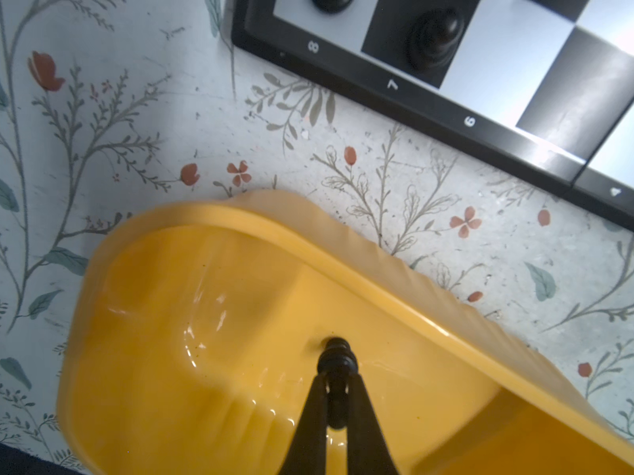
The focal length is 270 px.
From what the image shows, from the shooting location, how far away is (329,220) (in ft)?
0.407

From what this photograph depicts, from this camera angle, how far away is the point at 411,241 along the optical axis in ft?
0.441

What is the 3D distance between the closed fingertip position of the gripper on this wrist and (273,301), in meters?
0.074

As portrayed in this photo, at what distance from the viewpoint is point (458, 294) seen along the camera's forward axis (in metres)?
0.141

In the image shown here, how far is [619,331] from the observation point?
134 millimetres

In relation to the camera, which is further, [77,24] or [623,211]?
[77,24]

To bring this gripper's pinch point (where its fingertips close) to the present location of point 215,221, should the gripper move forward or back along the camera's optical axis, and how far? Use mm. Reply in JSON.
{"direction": "back", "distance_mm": 21}

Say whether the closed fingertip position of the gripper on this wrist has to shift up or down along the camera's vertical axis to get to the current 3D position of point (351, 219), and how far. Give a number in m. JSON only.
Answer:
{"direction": "up", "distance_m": 0.060}

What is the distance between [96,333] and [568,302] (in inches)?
8.52

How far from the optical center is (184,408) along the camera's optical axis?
0.549ft

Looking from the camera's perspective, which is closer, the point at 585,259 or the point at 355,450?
the point at 355,450

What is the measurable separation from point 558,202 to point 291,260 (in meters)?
0.133

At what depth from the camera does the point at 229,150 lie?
0.133m

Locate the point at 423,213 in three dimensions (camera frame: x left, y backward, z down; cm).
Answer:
(-5.3, -12.8, -1.1)

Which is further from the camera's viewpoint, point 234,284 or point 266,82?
point 234,284

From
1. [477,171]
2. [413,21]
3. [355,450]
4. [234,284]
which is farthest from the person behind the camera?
[234,284]

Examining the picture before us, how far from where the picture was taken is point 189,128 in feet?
0.433

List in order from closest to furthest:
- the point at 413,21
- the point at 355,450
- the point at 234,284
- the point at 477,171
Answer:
the point at 355,450, the point at 413,21, the point at 477,171, the point at 234,284

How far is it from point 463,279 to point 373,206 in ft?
0.204

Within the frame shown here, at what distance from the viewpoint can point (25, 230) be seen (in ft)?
0.560

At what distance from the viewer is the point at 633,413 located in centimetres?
15.3

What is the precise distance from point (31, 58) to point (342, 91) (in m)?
0.145

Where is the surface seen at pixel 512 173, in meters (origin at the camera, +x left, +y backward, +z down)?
(-0.079, -0.102, -0.024)

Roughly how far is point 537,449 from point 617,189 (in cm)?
14.7

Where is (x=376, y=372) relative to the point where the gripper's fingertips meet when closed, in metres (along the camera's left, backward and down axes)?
(-0.032, -0.073, 0.029)

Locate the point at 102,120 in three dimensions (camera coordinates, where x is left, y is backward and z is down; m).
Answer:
(0.103, -0.137, -0.053)

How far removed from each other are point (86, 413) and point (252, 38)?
0.161 meters
